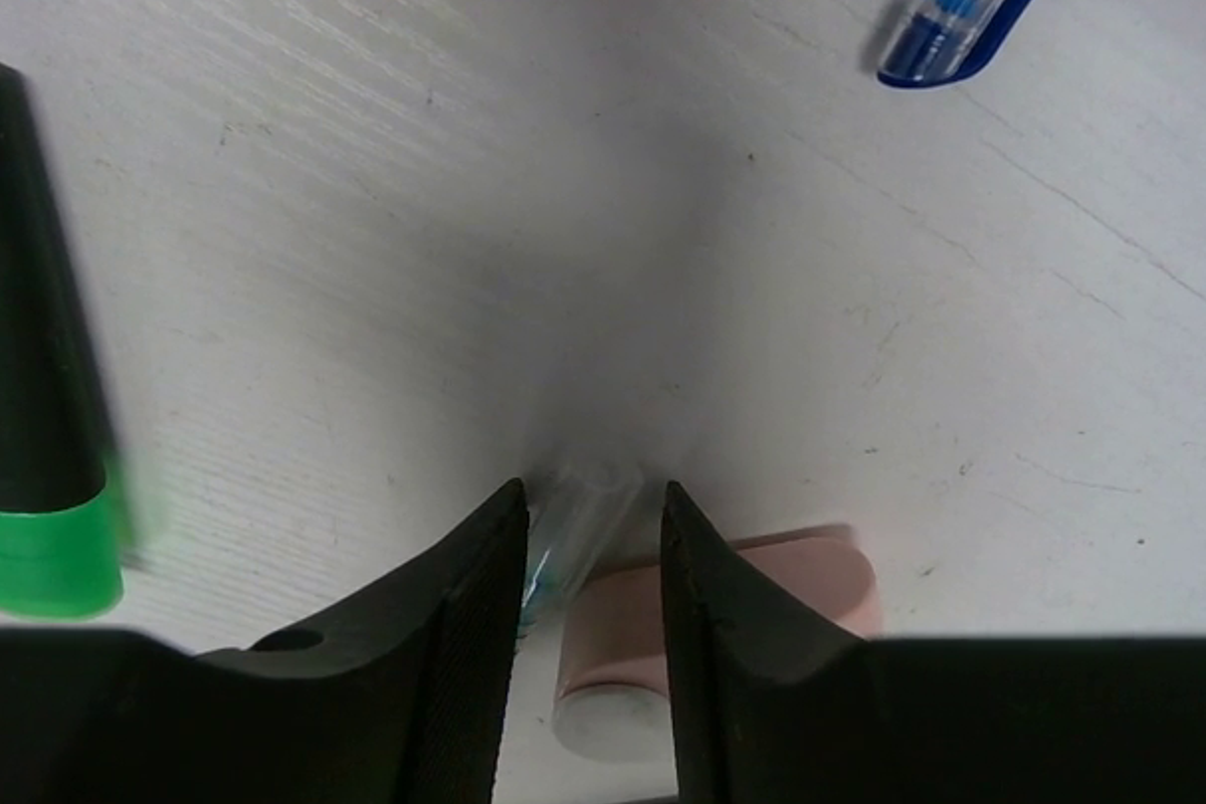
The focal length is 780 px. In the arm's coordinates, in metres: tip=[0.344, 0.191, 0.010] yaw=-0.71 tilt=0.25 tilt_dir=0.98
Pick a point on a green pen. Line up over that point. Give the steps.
Green pen: at (572, 524)
Going straight down, the gripper lands at: (592, 498)
Offset right in the picture ≈ -0.004 m
Offset up in the picture ≈ -0.007 m
Picture right, in the arm's axes = (cos(yaw), sin(yaw)) = (cos(-0.71), sin(-0.71)) = (0.758, -0.652)
Picture up, in the arm's axes = (-sin(yaw), cos(yaw)) = (0.652, 0.758)
Move = offset right · picture right + offset up · picture up = -0.004 · (0.758, -0.652) + (-0.007) · (0.652, 0.758) = (-0.008, -0.003) m
Goal = tip + move = (0.344, 0.191) + (-0.008, -0.003) = (0.336, 0.188) m
Distance to move = √((-0.008)² + (-0.003)²) = 0.009 m
Lined up to begin with (within 0.02 m)? 0.009 < 0.02, so yes
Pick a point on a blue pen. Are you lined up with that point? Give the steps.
Blue pen: at (974, 2)
Going straight down, the gripper lands at: (592, 498)
Offset right in the picture ≈ 0.048 m
Offset up in the picture ≈ 0.087 m
Picture right, in the arm's axes = (cos(yaw), sin(yaw)) = (cos(-0.71), sin(-0.71)) = (0.758, -0.652)
Picture up, in the arm's axes = (-sin(yaw), cos(yaw)) = (0.652, 0.758)
Move = offset right · picture right + offset up · picture up = 0.048 · (0.758, -0.652) + 0.087 · (0.652, 0.758) = (0.093, 0.035) m
Goal = tip + move = (0.344, 0.191) + (0.093, 0.035) = (0.437, 0.226) m
Distance to move = √(0.093² + 0.035²) = 0.099 m
Lined up (within 0.02 m)? 0.099 ≥ 0.02, so no
